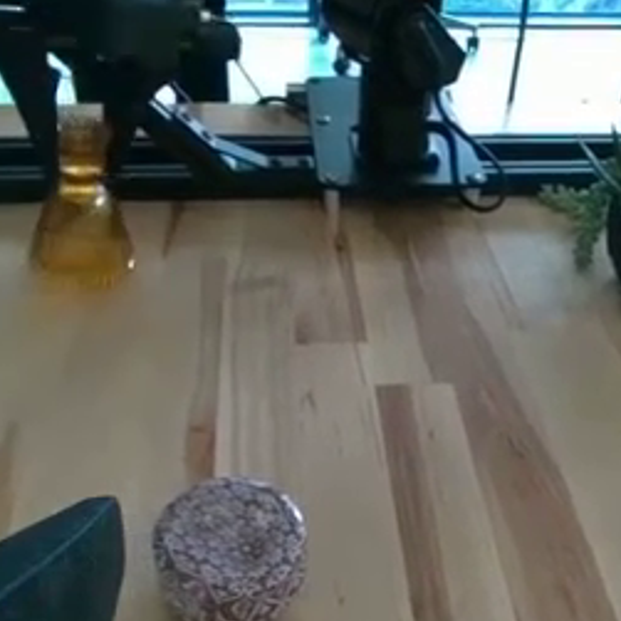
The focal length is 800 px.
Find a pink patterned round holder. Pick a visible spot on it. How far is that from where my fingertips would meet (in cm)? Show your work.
Where the fingertips would meet: at (428, 527), depth ≈ 10.9 cm
Pink patterned round holder: at (231, 525), depth ≈ 32.9 cm
Ahead = object depth - fingertip depth = 32.9 - 10.9 = 22.0 cm
Right of the fingertips ≈ -6.0 cm
Down from the fingertips ≈ 3.7 cm
Distance = √(ahead² + right² + down²) = √(22.0² + (-6.0)² + 3.7²) = 23.1 cm
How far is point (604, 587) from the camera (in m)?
0.360
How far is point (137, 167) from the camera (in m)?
0.614
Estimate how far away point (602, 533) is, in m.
0.383
